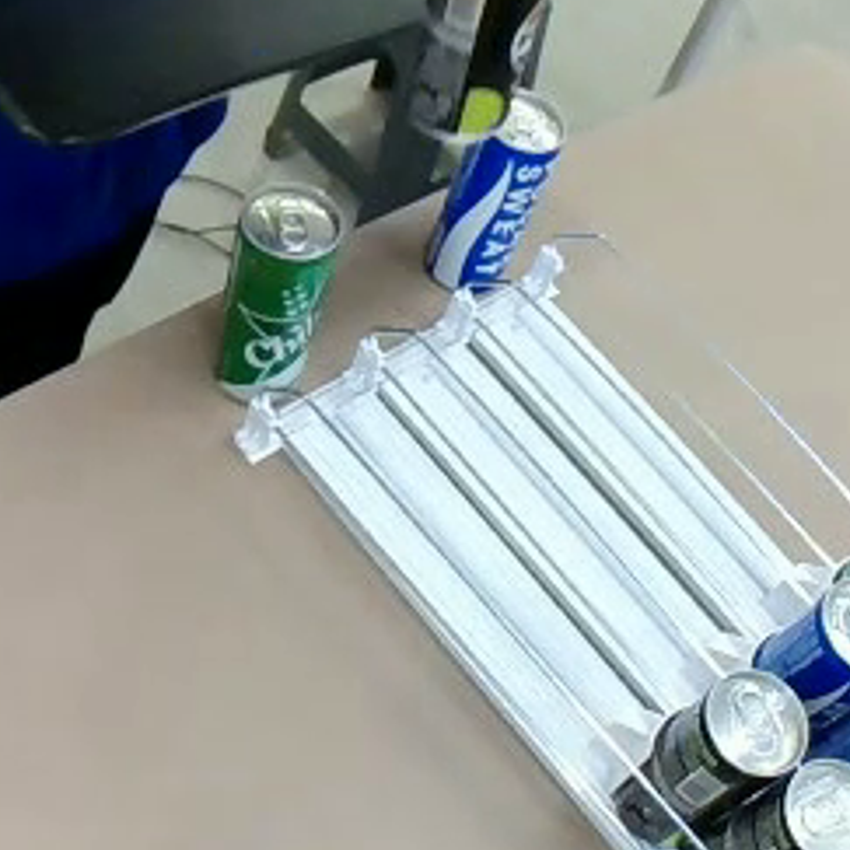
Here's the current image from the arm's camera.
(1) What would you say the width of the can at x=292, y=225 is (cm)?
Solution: 4.9 cm
